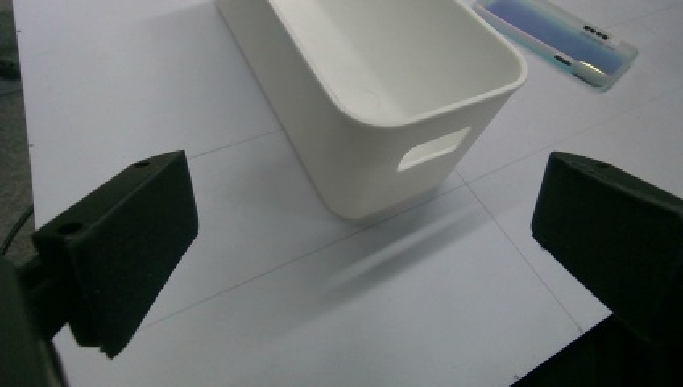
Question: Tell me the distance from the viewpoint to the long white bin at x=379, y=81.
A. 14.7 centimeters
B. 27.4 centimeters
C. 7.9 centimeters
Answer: B

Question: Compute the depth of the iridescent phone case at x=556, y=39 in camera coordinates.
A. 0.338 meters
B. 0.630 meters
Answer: A

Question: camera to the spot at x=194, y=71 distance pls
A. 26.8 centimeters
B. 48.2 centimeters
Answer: A

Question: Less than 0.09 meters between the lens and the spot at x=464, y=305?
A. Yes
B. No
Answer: B

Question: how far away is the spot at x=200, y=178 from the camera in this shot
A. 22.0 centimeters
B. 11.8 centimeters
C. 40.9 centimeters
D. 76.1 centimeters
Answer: A

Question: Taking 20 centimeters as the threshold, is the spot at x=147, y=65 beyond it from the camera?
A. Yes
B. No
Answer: A

